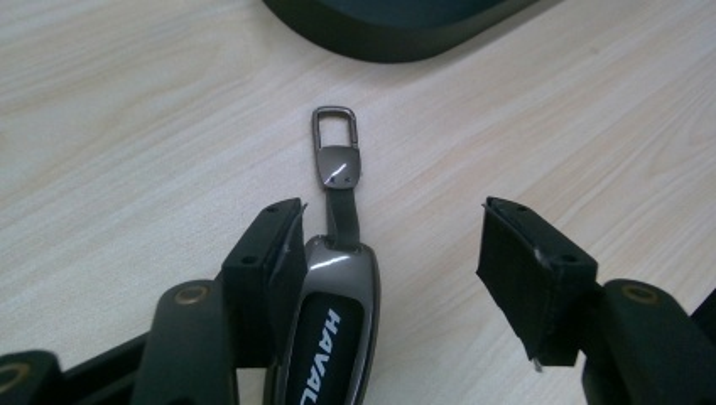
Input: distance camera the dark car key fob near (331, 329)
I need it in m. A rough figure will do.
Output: 0.14m
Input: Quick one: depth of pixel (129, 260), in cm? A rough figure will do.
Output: 15cm
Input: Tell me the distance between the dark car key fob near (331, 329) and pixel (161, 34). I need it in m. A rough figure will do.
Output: 0.16m
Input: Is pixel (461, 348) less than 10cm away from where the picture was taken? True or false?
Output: false
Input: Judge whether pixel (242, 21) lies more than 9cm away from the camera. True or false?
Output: true
